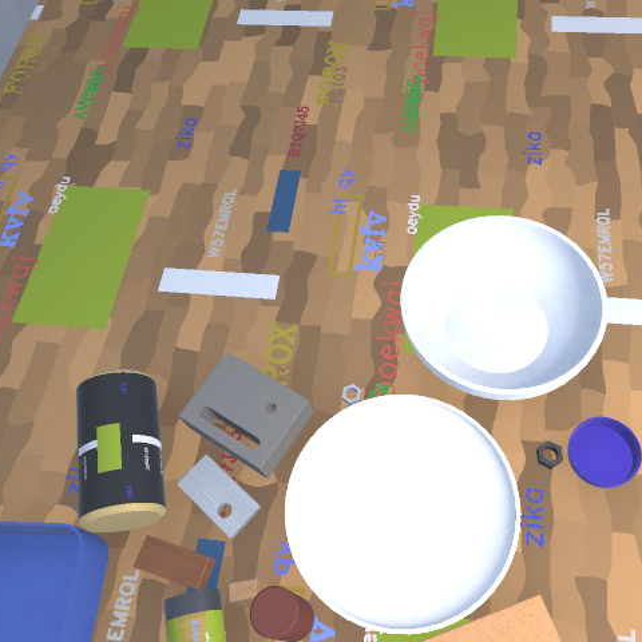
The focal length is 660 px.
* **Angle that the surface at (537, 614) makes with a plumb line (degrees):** 90
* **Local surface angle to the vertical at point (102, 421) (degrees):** 88
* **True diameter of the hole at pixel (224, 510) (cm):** 1.2
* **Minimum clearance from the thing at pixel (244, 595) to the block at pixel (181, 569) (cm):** 3.1
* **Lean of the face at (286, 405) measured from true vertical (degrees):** 90
